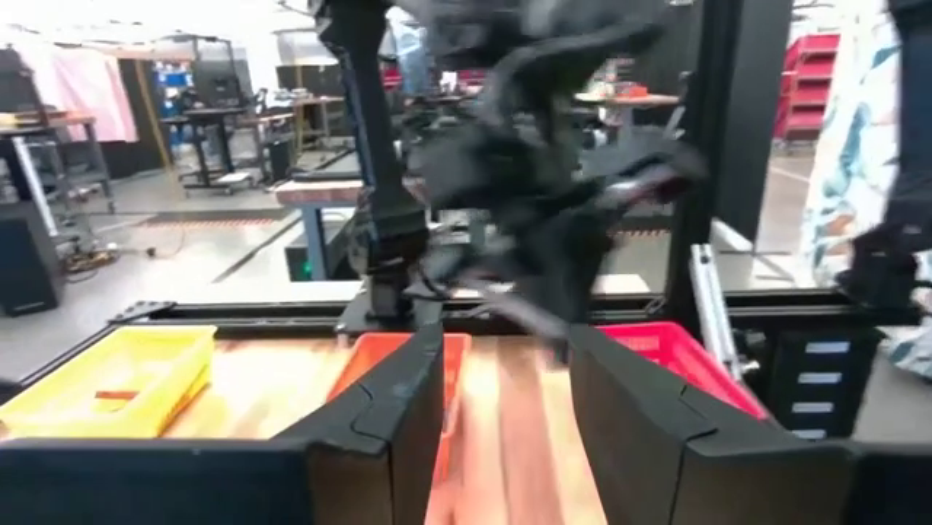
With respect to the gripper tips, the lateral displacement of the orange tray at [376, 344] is 107 mm left.
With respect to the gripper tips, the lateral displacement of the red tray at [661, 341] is 184 mm right.
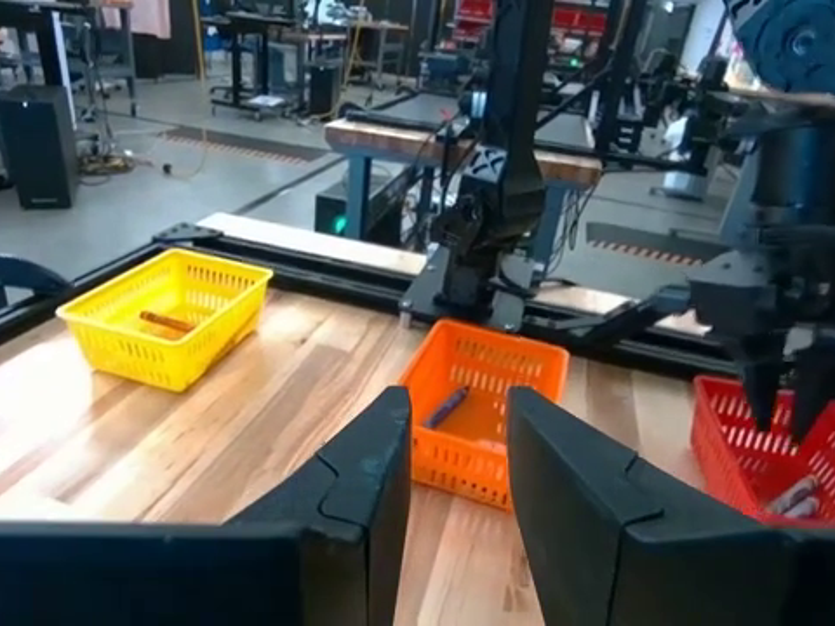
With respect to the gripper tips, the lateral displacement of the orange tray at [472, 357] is 40 mm right.
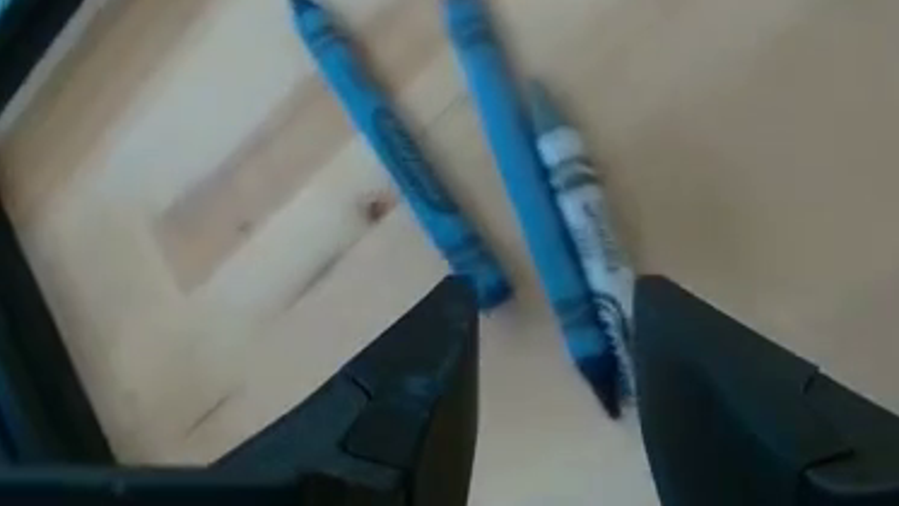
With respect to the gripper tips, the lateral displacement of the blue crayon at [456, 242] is 18 mm left.
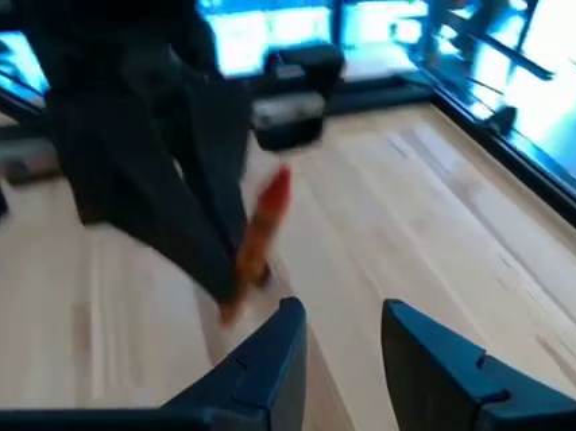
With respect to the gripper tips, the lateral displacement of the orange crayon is 21 mm left.
